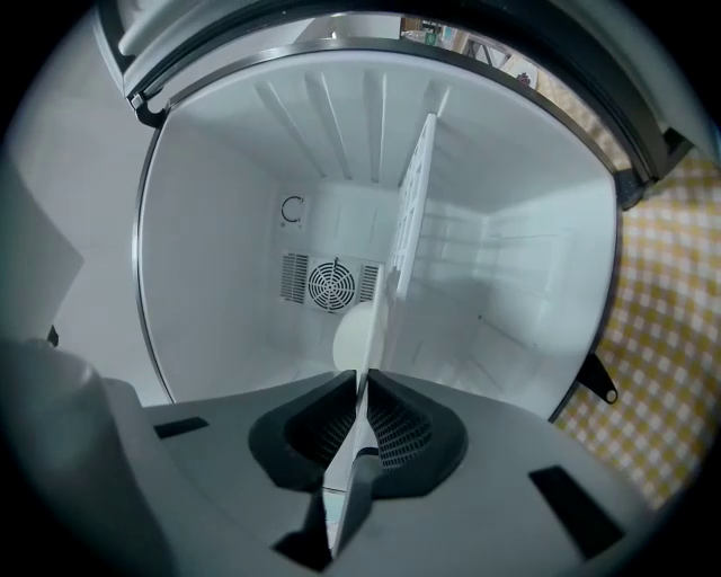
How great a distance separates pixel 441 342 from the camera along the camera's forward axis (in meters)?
0.294

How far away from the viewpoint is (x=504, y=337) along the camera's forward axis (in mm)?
185

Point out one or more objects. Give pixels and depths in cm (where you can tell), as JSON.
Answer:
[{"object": "checked cloth", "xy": [665, 339]}, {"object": "round fan grille", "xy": [332, 281], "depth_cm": 28.3}]

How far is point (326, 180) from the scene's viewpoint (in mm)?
246

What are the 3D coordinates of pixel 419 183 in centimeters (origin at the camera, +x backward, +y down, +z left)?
(-9.9, -7.0, -3.9)

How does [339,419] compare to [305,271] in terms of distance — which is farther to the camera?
[305,271]

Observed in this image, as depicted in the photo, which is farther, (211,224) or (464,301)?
(464,301)

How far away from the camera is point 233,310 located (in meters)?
0.233

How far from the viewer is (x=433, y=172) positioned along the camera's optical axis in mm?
169

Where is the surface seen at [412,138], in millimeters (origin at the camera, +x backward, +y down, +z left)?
(-120, -135, -47)

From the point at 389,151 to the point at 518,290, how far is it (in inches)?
8.86

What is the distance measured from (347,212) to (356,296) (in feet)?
0.463

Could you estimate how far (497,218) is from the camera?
0.217 metres

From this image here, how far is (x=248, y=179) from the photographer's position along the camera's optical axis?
0.636 ft

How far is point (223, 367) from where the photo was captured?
0.217 metres

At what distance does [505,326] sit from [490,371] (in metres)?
0.068

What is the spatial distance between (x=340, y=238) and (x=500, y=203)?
0.249m

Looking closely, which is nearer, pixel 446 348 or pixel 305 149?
pixel 305 149
